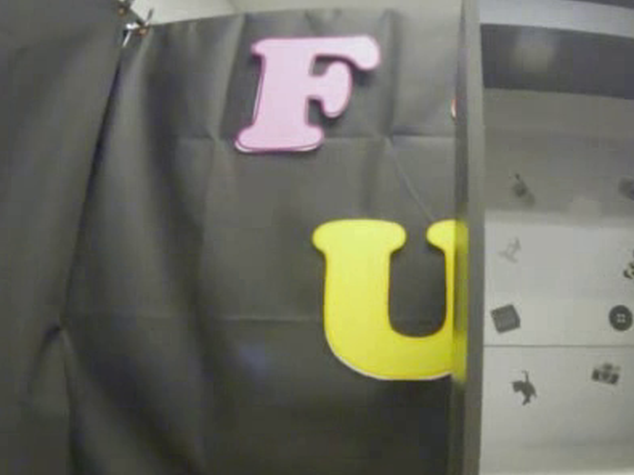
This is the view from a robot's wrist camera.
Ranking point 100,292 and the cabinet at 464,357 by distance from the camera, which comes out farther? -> Point 100,292.
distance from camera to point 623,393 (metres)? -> 0.641 metres.
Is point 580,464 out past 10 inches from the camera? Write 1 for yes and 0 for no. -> 1
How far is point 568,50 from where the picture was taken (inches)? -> 23.2 inches.
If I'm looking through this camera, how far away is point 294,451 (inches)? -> 33.6 inches.
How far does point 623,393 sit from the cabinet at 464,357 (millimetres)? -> 403 millimetres.
